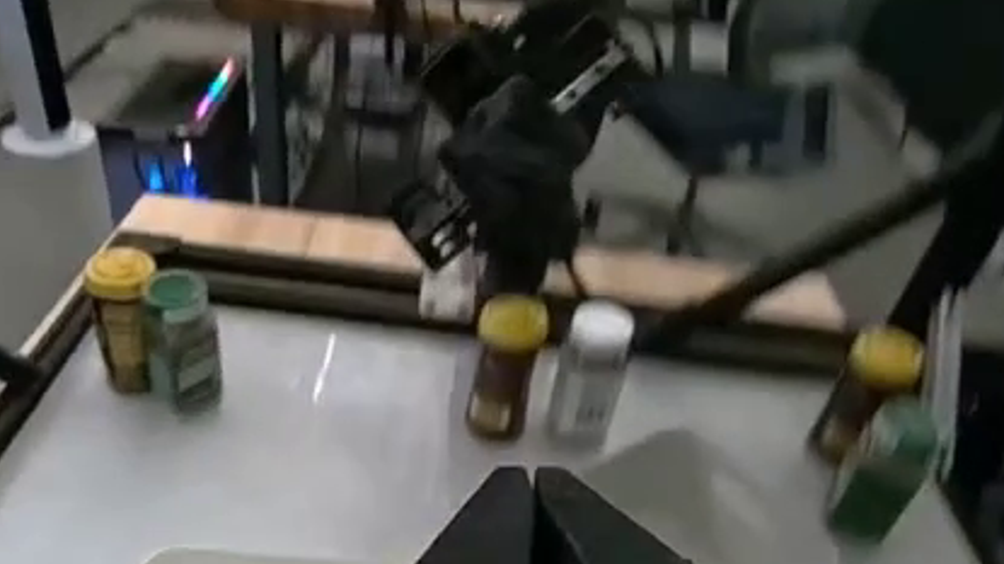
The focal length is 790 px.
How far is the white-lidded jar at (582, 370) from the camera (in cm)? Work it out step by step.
Actual span ≈ 5.1 cm
Opposite edges: (557, 365), (623, 379)
Span in the image = √((623 - 557)² + (379 - 365)²) = 67 px
Distance = focal length × actual span / span in the image = 790 × 5.1 / 67 = 60.1 cm
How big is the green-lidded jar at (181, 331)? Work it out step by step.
Actual span ≈ 10.7 cm
Opposite edges: (177, 269), (187, 409)
Span in the image = √((187 - 177)² + (409 - 269)²) = 140 px
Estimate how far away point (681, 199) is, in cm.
273.5
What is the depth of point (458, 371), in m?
0.689
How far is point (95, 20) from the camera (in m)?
3.663
